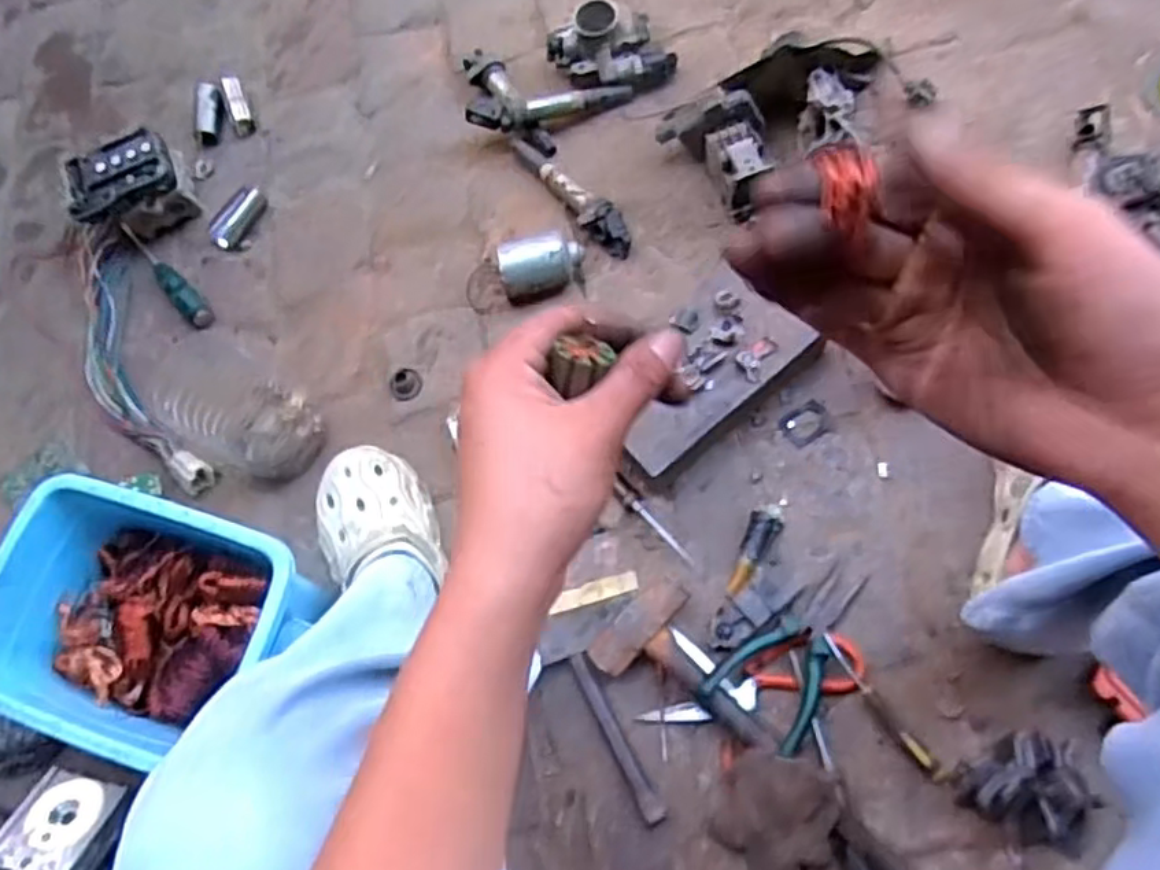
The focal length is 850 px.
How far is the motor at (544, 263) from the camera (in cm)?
89.9
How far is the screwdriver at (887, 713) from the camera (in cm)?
73.2
